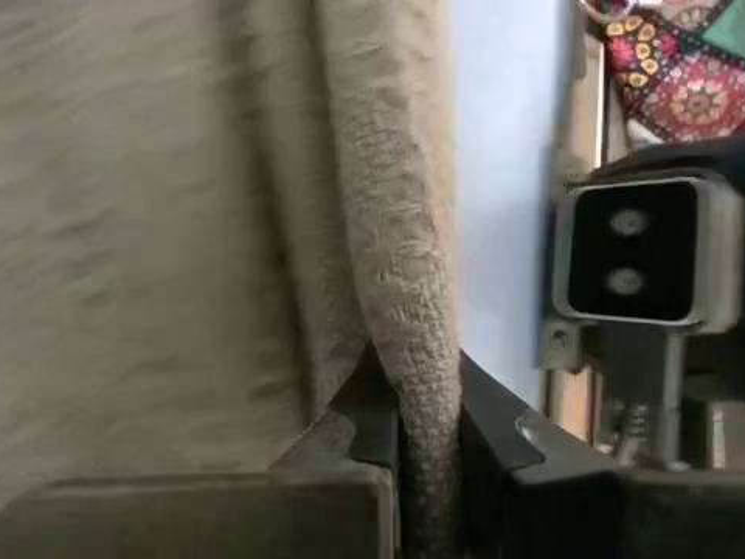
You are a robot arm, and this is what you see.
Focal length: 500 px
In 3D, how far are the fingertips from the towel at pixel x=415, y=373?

I'd put it at 3.1 centimetres.

